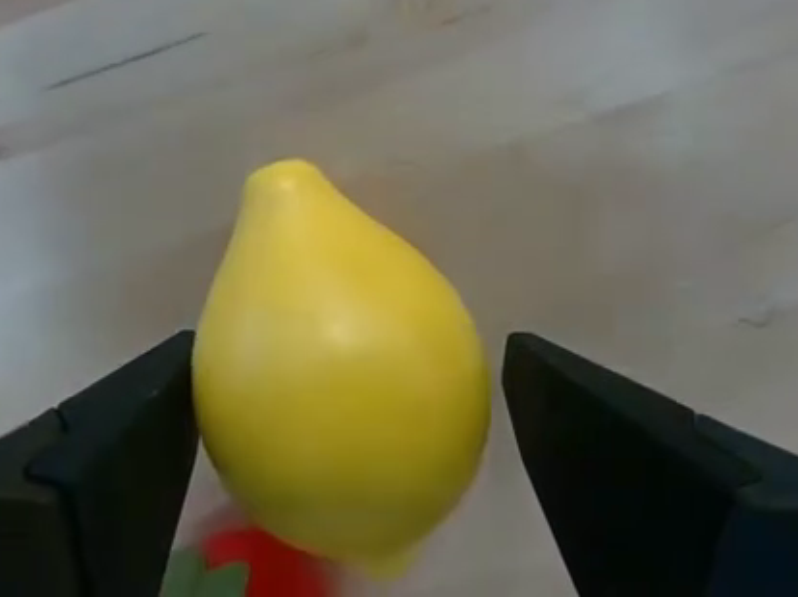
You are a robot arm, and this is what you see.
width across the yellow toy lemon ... 2 inches
